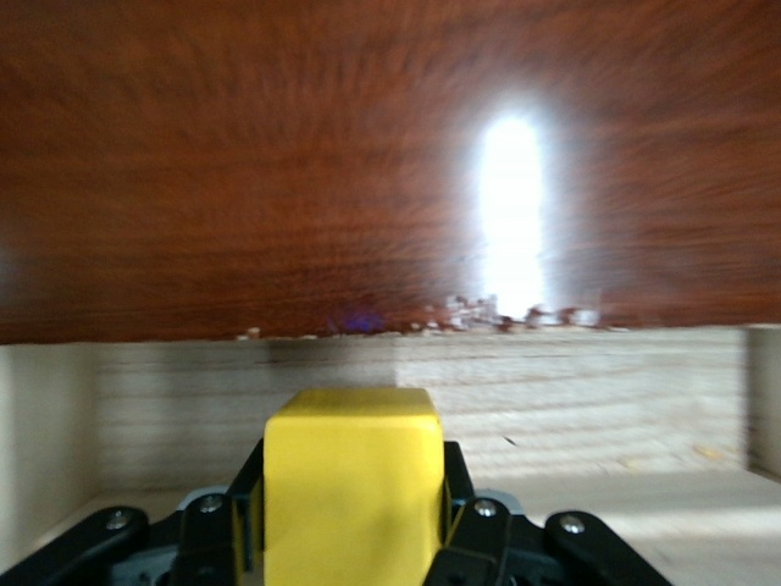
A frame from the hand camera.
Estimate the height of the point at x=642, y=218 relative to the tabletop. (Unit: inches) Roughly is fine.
0 inches
